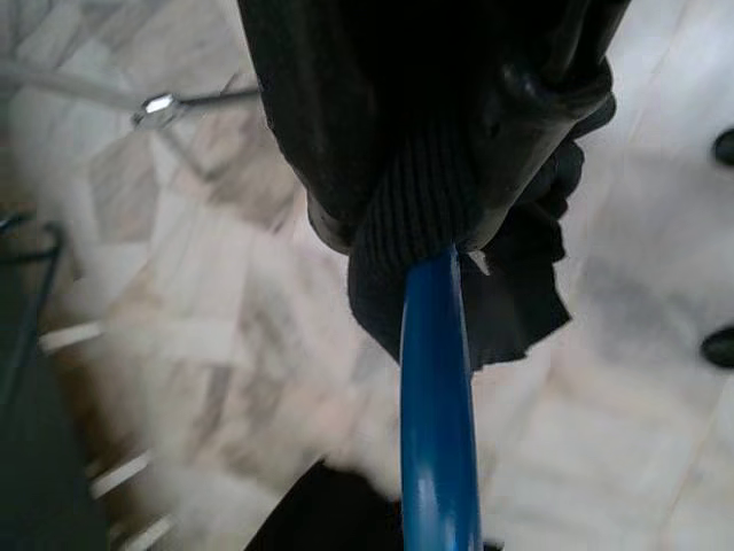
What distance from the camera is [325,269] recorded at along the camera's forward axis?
0.97m

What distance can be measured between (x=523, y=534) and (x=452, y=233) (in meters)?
1.00

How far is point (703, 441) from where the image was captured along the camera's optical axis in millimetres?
738

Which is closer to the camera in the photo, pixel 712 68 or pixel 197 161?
pixel 712 68

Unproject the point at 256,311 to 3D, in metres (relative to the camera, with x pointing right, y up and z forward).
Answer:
(-0.259, -0.064, 1.052)

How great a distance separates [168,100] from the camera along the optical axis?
685mm

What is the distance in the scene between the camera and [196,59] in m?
1.01

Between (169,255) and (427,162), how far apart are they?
3.869 ft

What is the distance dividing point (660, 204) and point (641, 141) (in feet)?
0.33

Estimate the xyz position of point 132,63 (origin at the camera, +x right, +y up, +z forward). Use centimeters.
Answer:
(-56.6, 52.6, 108.2)

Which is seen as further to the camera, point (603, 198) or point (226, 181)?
point (226, 181)

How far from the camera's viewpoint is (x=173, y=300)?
114.6 centimetres

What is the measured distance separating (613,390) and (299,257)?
0.65m

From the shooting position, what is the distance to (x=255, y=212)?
101.2cm

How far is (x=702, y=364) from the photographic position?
2.360 ft

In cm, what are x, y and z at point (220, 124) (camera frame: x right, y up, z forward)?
(-33.0, 35.3, 101.2)

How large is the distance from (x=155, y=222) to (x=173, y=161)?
16.2 centimetres

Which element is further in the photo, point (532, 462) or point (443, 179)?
point (532, 462)

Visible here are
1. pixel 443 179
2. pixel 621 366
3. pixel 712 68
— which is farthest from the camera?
pixel 621 366

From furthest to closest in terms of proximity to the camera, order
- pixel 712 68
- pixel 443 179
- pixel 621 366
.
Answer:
pixel 621 366 > pixel 712 68 > pixel 443 179

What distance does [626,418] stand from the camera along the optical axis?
30.80 inches

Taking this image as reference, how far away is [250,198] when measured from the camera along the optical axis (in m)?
1.01

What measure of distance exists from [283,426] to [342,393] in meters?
0.19
